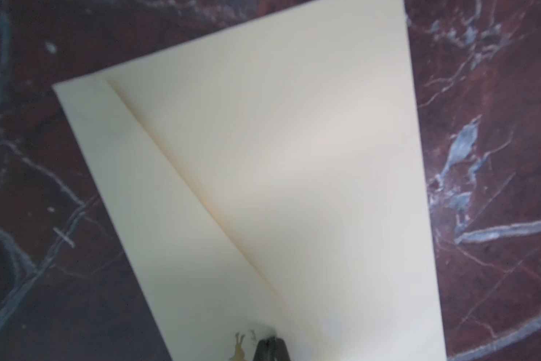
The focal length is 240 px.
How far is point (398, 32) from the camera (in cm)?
7.6
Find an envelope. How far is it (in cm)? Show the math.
Location: (299, 163)
Opposite edges: (122, 244), (427, 207)
Size in pixels = sqrt((427 - 122)^2 + (244 - 207)^2) = 307 px
Physical size ≈ 11.2 cm
Distance = focal length * physical size / size in pixels = 240 * 11.2 / 307 = 8.8 cm
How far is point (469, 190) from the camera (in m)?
0.088
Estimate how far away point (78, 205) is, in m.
0.087
